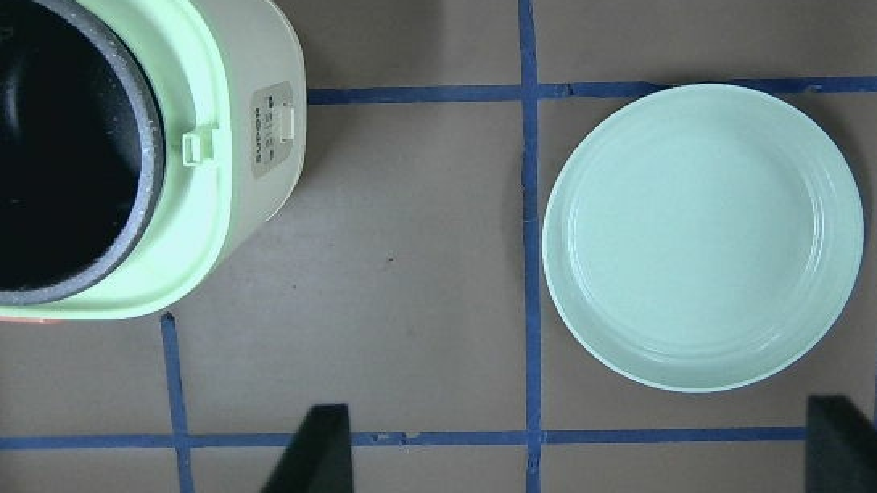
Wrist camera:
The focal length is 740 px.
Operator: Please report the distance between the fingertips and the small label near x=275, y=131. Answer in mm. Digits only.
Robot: 270
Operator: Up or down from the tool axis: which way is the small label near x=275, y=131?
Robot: up
